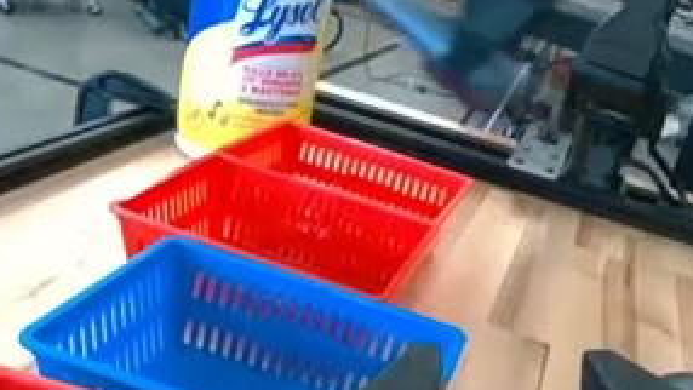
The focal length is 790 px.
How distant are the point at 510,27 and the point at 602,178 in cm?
33.2

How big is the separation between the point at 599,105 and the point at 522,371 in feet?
1.193

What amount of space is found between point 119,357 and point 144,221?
0.071 m

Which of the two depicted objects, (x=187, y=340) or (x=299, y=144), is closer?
(x=187, y=340)

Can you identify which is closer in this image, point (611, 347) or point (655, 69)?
point (611, 347)

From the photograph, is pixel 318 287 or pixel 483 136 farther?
pixel 483 136

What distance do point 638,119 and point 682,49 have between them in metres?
0.363

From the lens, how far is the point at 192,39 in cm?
63.3

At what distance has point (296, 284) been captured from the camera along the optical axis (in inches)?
14.77

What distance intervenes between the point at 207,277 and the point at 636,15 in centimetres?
47.8

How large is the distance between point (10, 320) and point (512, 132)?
53.3cm

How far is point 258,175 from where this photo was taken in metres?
0.493

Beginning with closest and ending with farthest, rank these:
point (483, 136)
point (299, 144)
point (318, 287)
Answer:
point (318, 287) → point (299, 144) → point (483, 136)

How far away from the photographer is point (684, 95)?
3.321ft

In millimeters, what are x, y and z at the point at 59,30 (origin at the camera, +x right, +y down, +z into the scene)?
(-1237, -713, 3642)

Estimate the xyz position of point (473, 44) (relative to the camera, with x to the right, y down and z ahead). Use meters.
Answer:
(0.078, -0.091, 0.477)

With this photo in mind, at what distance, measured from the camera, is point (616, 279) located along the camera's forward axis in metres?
0.591

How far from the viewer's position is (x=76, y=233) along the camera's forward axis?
1.604 ft

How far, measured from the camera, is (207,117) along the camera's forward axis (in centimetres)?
63.3

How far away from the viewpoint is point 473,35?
1.556 ft

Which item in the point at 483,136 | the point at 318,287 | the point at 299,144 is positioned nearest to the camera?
the point at 318,287

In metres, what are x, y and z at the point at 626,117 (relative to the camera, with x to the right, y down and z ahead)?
(0.263, -0.073, 0.715)

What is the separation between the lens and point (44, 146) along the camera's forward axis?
56.8 cm
